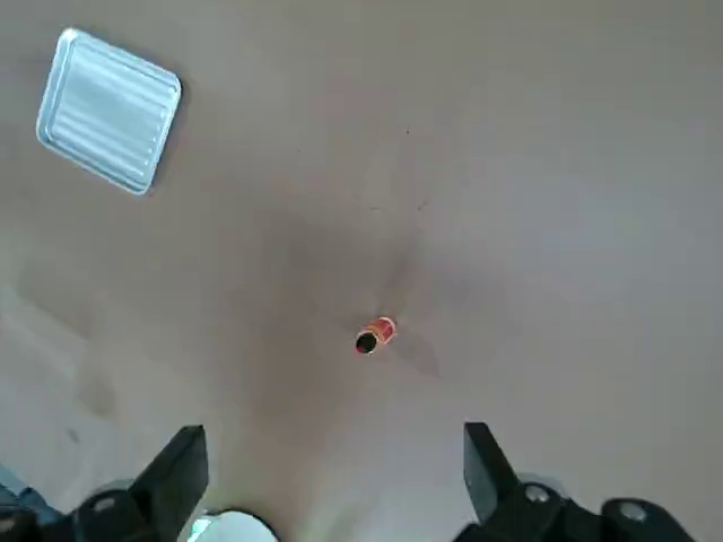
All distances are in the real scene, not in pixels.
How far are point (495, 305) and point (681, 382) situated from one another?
0.746 ft

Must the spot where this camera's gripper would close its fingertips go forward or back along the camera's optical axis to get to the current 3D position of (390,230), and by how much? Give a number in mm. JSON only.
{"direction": "forward", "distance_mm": 445}

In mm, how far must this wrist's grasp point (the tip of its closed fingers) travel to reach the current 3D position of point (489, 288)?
446

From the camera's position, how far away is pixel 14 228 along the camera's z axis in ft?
2.658

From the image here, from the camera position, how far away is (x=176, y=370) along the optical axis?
0.726m

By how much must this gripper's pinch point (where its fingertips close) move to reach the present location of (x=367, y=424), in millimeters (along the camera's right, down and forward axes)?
(15, 164, 477)

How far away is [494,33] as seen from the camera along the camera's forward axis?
0.539m

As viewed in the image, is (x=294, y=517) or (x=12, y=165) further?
(x=12, y=165)

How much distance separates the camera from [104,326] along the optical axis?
0.765m

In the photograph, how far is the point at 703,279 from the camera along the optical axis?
49.4 cm

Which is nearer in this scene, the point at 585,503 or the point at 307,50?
the point at 585,503

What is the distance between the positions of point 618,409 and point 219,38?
751 mm

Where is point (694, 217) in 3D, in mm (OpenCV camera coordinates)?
(375, -63, 492)

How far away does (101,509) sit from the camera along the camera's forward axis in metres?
0.094

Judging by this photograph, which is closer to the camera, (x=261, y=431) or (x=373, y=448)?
(x=373, y=448)

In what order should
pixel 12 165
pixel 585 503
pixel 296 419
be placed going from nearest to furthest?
1. pixel 585 503
2. pixel 296 419
3. pixel 12 165

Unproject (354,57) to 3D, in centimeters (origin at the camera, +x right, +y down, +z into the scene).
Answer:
(-1.2, -29.5, 59.5)

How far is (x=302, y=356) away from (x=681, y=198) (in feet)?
1.725

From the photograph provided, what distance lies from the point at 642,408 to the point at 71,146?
3.112 feet

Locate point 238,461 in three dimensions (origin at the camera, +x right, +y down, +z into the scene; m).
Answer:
(-0.201, 0.305, 0.704)

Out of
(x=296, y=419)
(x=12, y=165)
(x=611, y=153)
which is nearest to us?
(x=611, y=153)

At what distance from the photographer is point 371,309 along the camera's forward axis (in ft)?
2.025

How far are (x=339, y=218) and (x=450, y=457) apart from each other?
0.366m

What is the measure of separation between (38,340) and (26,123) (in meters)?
0.397

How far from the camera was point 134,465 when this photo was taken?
76.9 cm

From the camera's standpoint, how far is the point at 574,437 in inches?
21.59

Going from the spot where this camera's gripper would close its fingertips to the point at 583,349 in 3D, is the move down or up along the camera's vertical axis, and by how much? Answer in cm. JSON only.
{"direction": "down", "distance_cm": 4.0}
